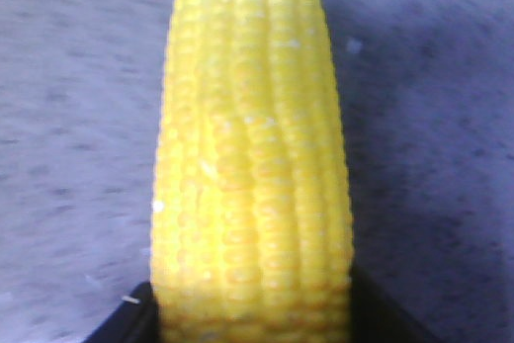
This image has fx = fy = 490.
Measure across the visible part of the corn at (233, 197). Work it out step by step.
Real size ≈ 4.2 cm
Edge pixels: (153, 200), (348, 193)
Size in the image = √((348 − 153)² + (200 − 193)²) = 195 px
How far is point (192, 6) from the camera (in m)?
0.111
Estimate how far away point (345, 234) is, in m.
0.101
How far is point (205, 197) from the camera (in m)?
0.093
